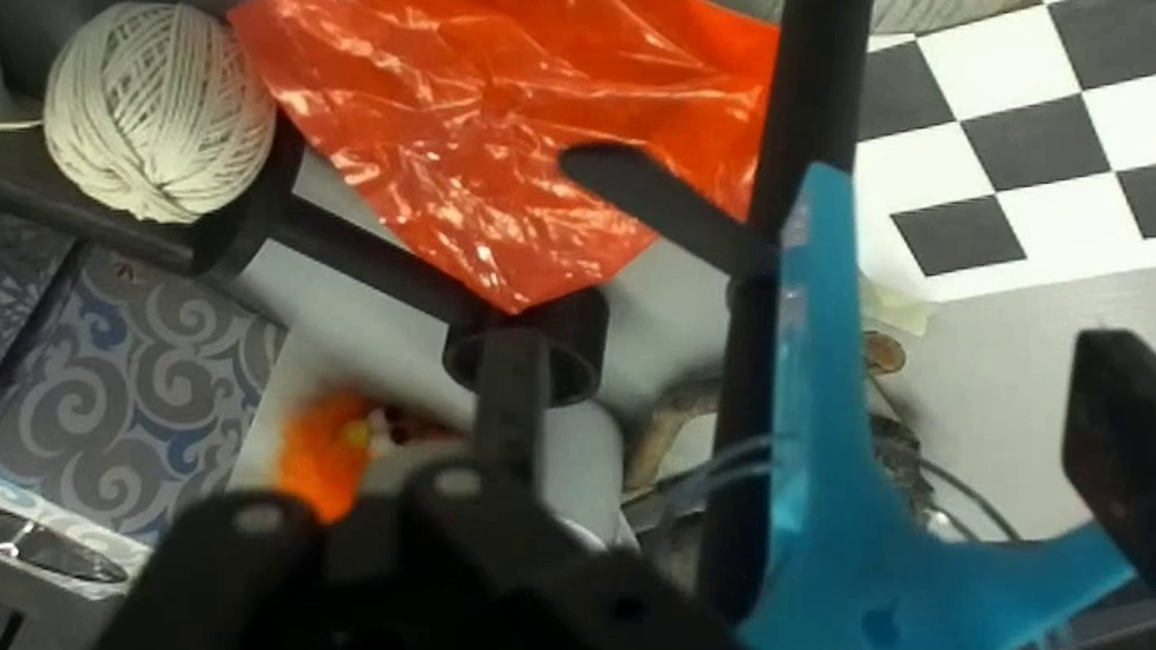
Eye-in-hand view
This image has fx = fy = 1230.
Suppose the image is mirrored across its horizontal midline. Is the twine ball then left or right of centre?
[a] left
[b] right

a

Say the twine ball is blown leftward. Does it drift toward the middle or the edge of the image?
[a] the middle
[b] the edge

b

